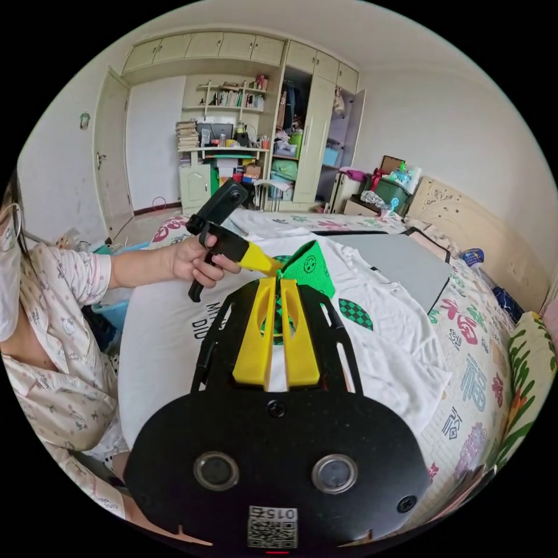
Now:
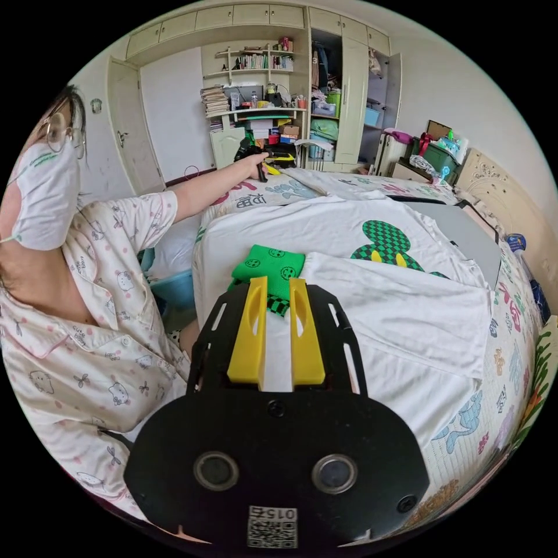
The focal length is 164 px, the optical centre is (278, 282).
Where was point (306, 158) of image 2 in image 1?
[265, 198]
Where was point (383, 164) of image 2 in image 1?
[337, 201]
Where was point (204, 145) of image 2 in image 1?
[173, 178]
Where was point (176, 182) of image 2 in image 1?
[144, 211]
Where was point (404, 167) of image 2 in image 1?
[355, 203]
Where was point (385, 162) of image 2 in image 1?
[339, 200]
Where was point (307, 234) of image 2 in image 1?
hidden
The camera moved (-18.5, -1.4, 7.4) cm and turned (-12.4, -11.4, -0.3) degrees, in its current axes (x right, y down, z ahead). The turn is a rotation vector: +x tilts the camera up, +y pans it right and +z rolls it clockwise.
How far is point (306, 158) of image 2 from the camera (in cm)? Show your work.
In image 1: (265, 198)
Lens distortion: too large to triangulate
Depth: about 238.5 cm
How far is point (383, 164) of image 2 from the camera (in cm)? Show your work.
In image 1: (337, 201)
Lens distortion: too large to triangulate
Depth: about 196.4 cm
